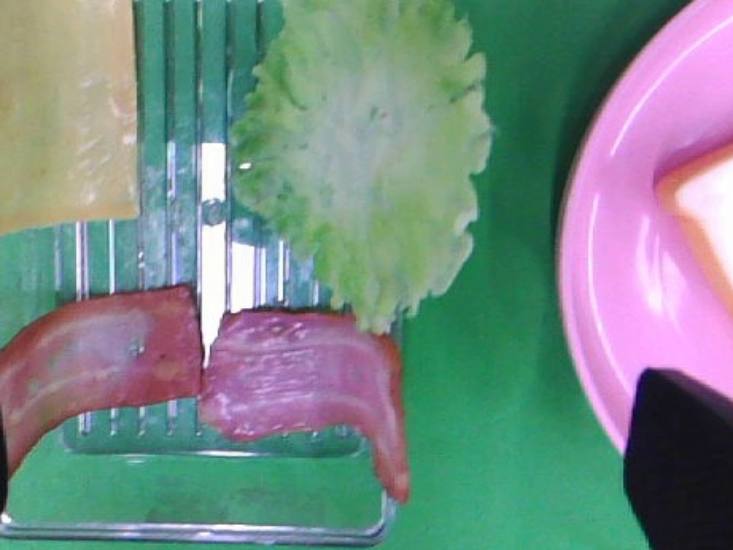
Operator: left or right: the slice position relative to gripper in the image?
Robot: Left
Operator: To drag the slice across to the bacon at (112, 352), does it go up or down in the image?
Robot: Down
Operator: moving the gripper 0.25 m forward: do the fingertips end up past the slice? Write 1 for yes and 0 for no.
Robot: 1
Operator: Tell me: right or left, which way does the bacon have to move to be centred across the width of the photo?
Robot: Right
